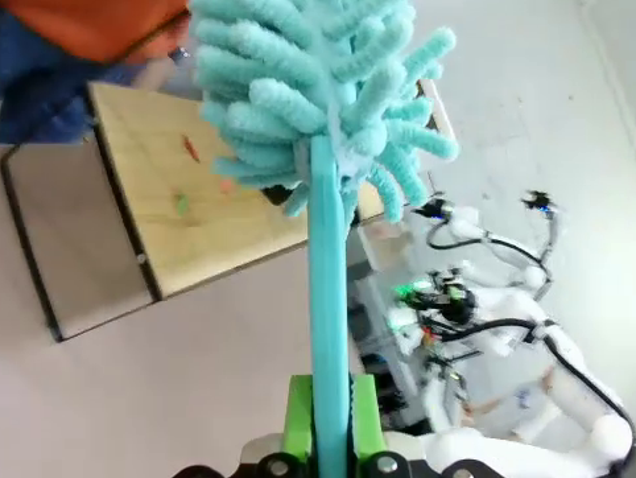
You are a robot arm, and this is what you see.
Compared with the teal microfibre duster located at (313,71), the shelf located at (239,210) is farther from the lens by 16.6 in.
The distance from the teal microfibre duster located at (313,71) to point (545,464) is 38.2 in.
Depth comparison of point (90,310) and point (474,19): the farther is point (474,19).
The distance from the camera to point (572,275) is 134.4 in.
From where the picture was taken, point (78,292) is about 19.1 in away.
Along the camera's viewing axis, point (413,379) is 88.2 in out.
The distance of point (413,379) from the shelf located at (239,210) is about 75.6 in.
